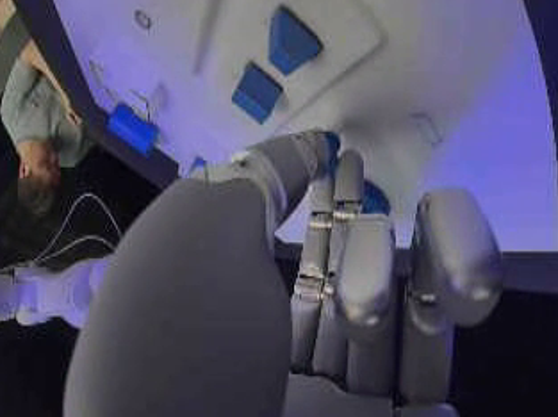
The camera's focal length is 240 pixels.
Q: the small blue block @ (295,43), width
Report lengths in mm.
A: 18 mm
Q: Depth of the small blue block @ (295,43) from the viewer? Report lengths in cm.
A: 8.4 cm
